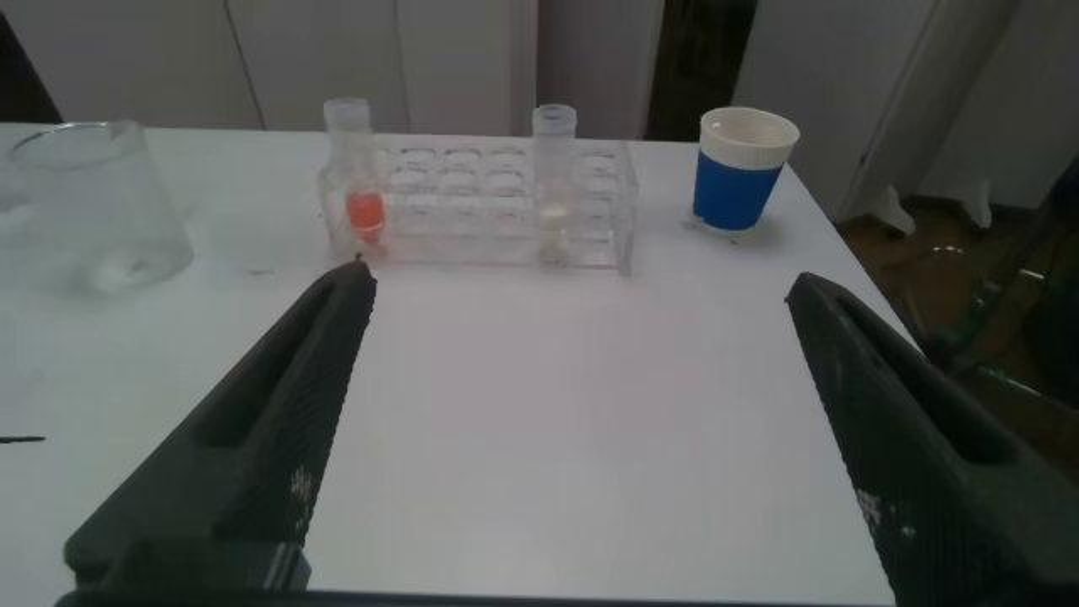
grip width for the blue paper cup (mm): 65
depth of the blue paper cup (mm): 443
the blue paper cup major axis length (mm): 105
